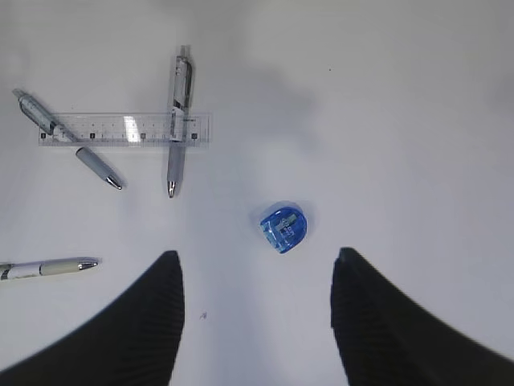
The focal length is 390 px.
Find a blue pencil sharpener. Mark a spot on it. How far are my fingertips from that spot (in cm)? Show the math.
Where the fingertips would meet: pixel (254, 260), depth ≈ 12.1 cm
Blue pencil sharpener: pixel (284, 228), depth ≈ 36.2 cm
Ahead = object depth − fingertip depth = 36.2 − 12.1 = 24.1 cm
Right of the fingertips ≈ 2.5 cm
Down from the fingertips ≈ 2.1 cm
Distance = √(ahead² + right² + down²) = √(24.1² + 2.5² + 2.1²) = 24.3 cm
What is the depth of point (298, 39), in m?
0.387
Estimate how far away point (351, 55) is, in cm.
38.2
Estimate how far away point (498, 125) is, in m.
0.366
